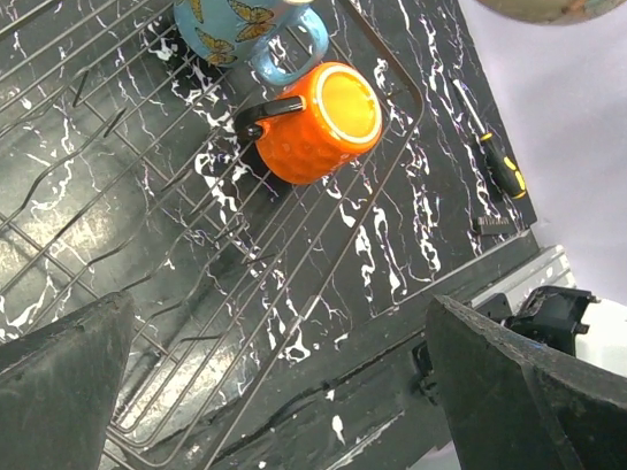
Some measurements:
Q: The small orange cup remains still. In the picture, must the blue mug travel down or up to get to it?
A: down
Q: With respect to the picture, does the dish rack near (x=69, y=187) head down or up to reach the blue mug?
A: up
Q: Hey, the gripper's getting a bit close to the blue mug — which way should it scoot sideways to back off?
A: right
Q: Taking the small orange cup as reference, does the dish rack near (x=69, y=187) lie to the right or left of it in the picture?
A: left
